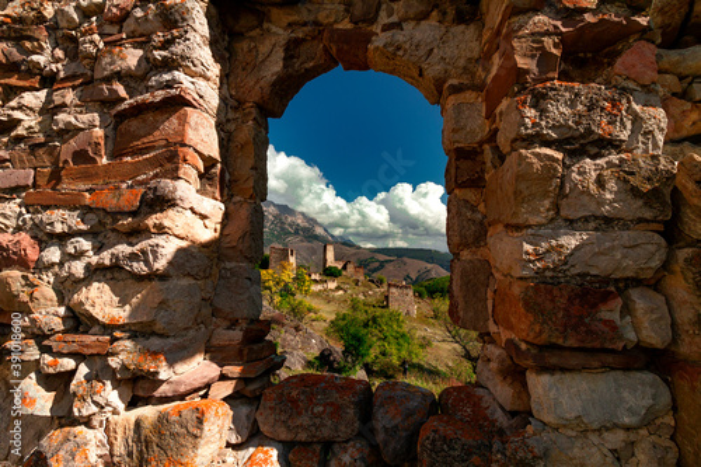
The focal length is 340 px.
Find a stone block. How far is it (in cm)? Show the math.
Location: (578, 254)
Edges: (491, 251), (666, 254)
Apparent size = √((666 − 491)² + (254 − 251)²) = 175 px
Physical size ≈ 43.4 cm
Depth = focal length × physical size ÷ apparent size = 340 × 43.4 ÷ 175 = 84.3 cm
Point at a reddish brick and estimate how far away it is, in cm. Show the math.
Location: (122, 171)
Edges: (37, 181), (201, 161)
Apparent size = √((201 − 37)² + (181 − 161)²) = 165 px
Physical size ≈ 48.7 cm
Depth = focal length × physical size ÷ apparent size = 340 × 48.7 ÷ 165 = 100.4 cm
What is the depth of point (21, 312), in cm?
98.3
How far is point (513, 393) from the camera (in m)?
0.90
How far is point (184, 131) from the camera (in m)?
1.00
